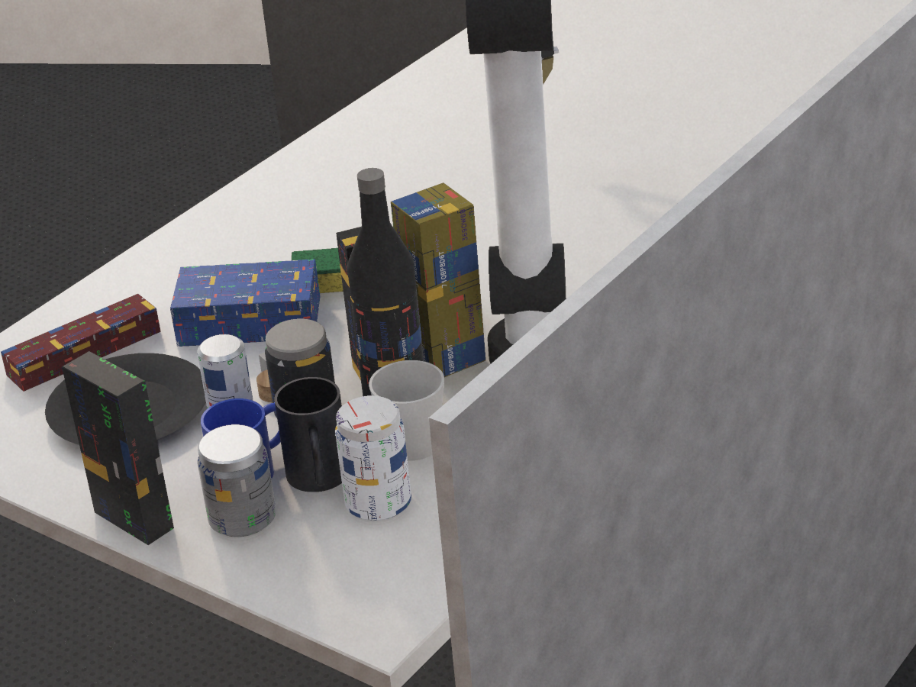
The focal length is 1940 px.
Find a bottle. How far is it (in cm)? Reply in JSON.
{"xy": [382, 285], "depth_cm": 216.7}
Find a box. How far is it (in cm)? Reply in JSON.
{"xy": [118, 446], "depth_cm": 203.9}
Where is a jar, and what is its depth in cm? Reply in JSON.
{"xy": [372, 458], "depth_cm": 205.2}
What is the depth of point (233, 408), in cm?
218.1
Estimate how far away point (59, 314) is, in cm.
251.0
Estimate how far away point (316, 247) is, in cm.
260.4
